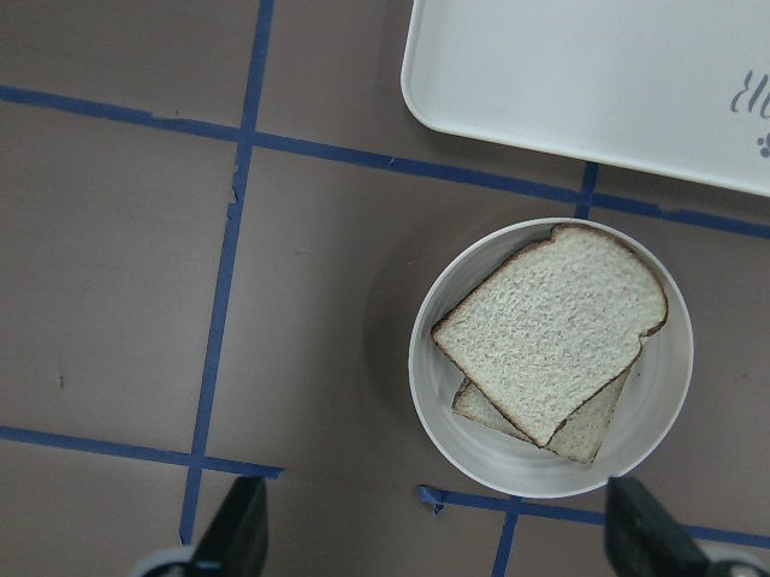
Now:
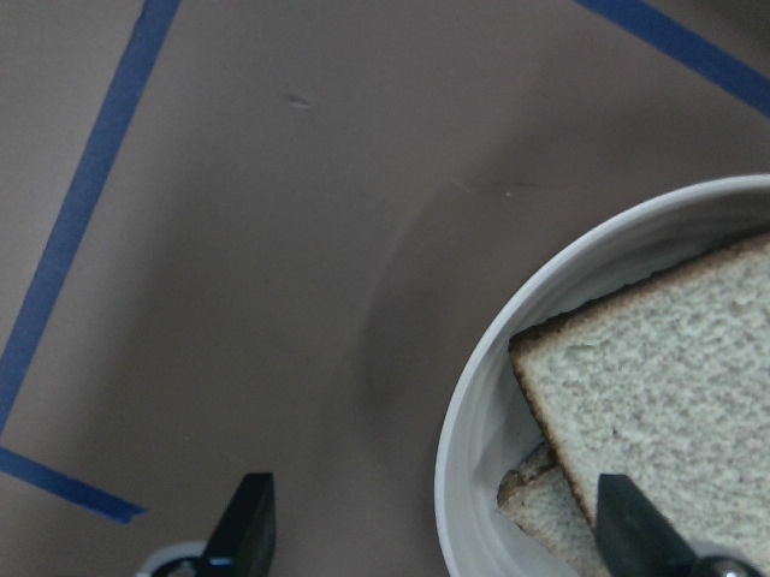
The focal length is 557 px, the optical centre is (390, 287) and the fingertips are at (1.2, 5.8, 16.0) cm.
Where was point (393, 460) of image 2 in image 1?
[396, 405]
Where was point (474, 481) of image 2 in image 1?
[439, 403]
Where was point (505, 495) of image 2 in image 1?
[455, 404]
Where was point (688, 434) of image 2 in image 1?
[516, 346]
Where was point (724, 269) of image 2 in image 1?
[505, 270]
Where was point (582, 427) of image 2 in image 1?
[471, 358]
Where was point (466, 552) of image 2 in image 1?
[445, 439]
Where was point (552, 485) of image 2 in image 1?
[473, 391]
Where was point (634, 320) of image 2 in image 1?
[477, 303]
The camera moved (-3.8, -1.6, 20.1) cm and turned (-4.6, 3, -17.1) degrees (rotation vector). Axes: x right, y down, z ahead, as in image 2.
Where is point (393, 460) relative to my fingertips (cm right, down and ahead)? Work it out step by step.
Match in image 1: (396, 405)
Lens distortion: small
Without the rotation = (396, 405) rotated by (4.6, -3, 17.1) degrees = (339, 352)
Shift in y = 352 - 460 = -108 px
Pixels from centre = 352 - 287 = 65 px
Depth = (focal length * move down - pixels from centre * move ahead) / shift = (557 * (-1.6) - 65 * 20.1) / (-108) = (-891.2 - 1306.5) / (-108) = -2197.7 / (-108) = 20.3 cm
Right of the camera = (x - centre x) * depth / focal length = (393 - 390) * 20.3 / 557 = 0.1 cm
Down from the camera = (y - centre y) * depth / focal length = (460 - 287) * 20.3 / 557 = 6.3 cm
Offset = (right, down, depth) - fingertips = (0.1, 6.3, 20.3) - (1.2, 5.8, 16.0) = (-1.1, 0.5, 4.3) cm
Is that point where the fingertips would close? no
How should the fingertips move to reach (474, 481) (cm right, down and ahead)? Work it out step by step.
Match in image 1: (439, 403)
Lens distortion: small
Without the rotation = (439, 403) rotated by (4.6, -3, 17.1) degrees = (381, 362)
Shift in y = 362 - 481 = -119 px
Pixels from centre = 362 - 287 = 75 px
Depth = (focal length * move down - pixels from centre * move ahead) / shift = (557 * (-1.6) - 75 * 20.1) / (-119) = (-891.2 - 1507.5) / (-119) = -2398.7 / (-119) = 20.2 cm
Right of the camera = (x - centre x) * depth / focal length = (474 - 390) * 20.2 / 557 = 3.0 cm
Down from the camera = (y - centre y) * depth / focal length = (481 - 287) * 20.2 / 557 = 7.0 cm
Offset = (right, down, depth) - fingertips = (3.0, 7.0, 20.2) - (1.2, 5.8, 16.0) = (1.8, 1.2, 4.2) cm
Is that point where the fingertips would close? no
